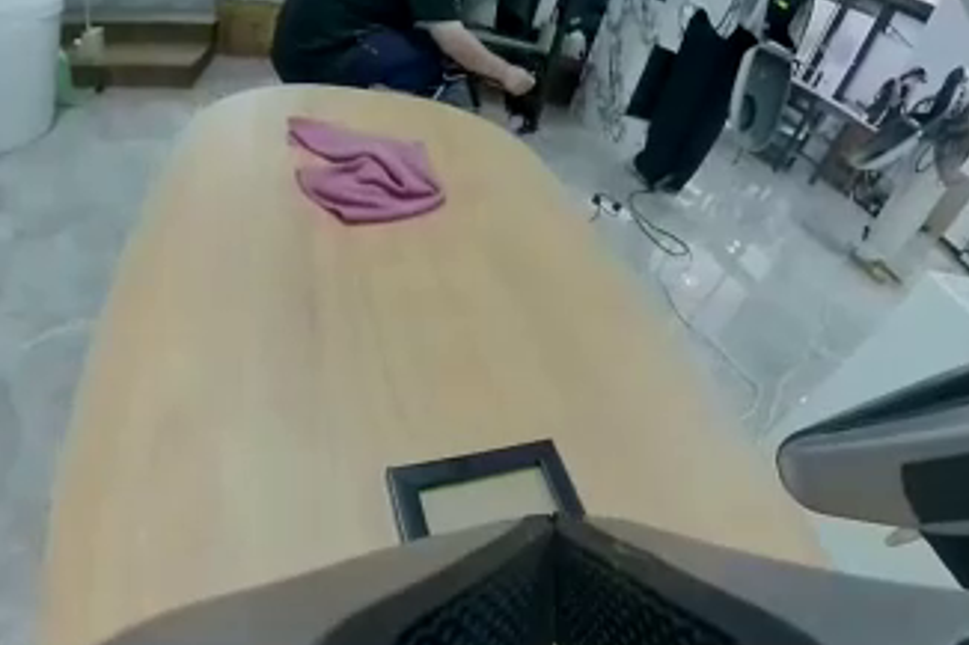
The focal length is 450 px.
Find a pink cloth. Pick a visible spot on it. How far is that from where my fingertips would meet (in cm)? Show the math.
Where the fingertips would meet: at (575, 507), depth ≈ 11.0 cm
Pink cloth: at (364, 176), depth ≈ 44.9 cm
Forward = object depth − fingertip depth = 44.9 − 11.0 = 33.9 cm
Right of the fingertips ≈ -19.9 cm
Down from the fingertips ≈ -18.6 cm
Straight-line distance = √(forward² + right² + down²) = √(33.9² + (-19.9)² + (-18.6)²) = 43.5 cm
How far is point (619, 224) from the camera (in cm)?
164.2
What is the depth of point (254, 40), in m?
1.77
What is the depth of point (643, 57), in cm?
211.6
